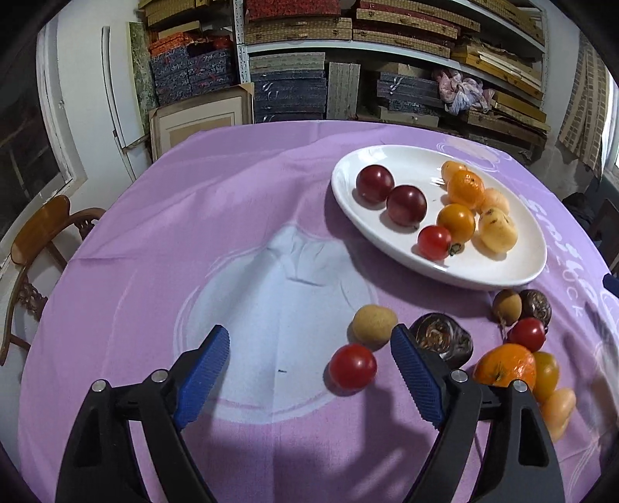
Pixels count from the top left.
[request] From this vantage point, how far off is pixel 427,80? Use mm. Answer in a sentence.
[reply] Measured from the camera, pixel 427,80 is 892 mm away.
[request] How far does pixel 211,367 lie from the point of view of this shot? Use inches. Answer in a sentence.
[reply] Relative to the camera, pixel 211,367 sits at a depth of 3.5 in.
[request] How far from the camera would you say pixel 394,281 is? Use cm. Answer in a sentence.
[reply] From the viewpoint of this photo, pixel 394,281 is 18.6 cm away.
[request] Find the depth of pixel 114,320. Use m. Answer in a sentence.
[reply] The camera sees pixel 114,320 at a depth of 0.161 m.
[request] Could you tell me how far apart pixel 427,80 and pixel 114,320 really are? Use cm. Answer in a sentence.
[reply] A straight line from pixel 427,80 to pixel 114,320 would be 151.3 cm long.
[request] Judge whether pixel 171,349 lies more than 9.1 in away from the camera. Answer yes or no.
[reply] no
